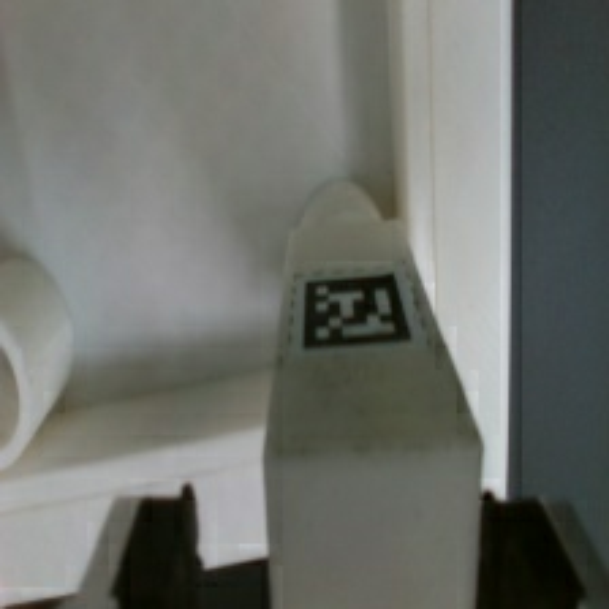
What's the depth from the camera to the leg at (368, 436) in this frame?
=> The distance between the lens and the leg at (368, 436) is 6.4 centimetres.
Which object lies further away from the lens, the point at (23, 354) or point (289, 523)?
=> Between the point at (23, 354) and point (289, 523), the object deeper in the scene is the point at (23, 354).
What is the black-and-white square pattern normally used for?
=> It is normally used as a marker that lets a camera identify an object and track its position.
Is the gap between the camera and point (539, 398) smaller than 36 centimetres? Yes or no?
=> yes
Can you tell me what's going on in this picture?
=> A gripper's dark fingers are on either side of a long white block with a rounded far end, above a pale surface with white raised edges and a white hollow cylinder to the left.
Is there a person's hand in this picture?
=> No, there is no person's hand in view.
